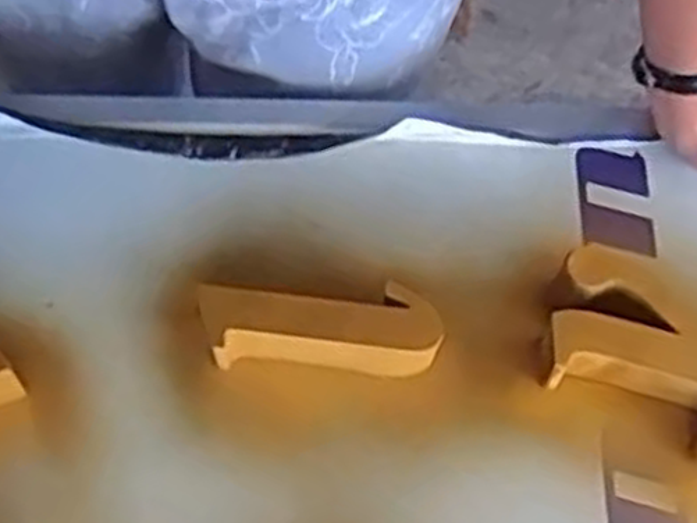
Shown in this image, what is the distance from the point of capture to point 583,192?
62.4 centimetres

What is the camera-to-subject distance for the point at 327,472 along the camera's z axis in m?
0.541

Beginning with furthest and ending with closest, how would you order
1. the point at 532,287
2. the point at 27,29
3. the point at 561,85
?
the point at 561,85 → the point at 27,29 → the point at 532,287

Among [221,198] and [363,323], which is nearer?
[363,323]

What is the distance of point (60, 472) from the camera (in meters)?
0.542

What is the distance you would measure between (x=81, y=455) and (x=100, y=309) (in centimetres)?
8.4

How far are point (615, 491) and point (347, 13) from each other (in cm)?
31.2

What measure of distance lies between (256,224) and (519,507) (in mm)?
217

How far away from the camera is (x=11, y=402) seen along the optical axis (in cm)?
55.4

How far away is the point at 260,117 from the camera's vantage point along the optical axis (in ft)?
2.102

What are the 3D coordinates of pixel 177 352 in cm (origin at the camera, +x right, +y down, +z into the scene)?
(-9.6, 5.1, 57.0)

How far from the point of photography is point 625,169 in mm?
630

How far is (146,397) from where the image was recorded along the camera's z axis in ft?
1.835

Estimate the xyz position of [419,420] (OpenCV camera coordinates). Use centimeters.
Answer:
(3.8, 8.6, 55.3)

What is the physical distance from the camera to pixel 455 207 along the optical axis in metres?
0.624

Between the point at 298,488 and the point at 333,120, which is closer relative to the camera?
the point at 298,488

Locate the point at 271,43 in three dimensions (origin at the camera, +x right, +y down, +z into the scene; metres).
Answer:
(-0.048, -0.137, 0.643)

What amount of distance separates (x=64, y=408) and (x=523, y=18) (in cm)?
128.7

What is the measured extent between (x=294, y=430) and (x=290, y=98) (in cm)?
22.0

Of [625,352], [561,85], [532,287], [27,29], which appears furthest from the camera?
[561,85]

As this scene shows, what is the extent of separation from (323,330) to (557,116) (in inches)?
8.81

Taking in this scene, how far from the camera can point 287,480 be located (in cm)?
53.9

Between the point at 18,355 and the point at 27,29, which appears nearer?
the point at 18,355
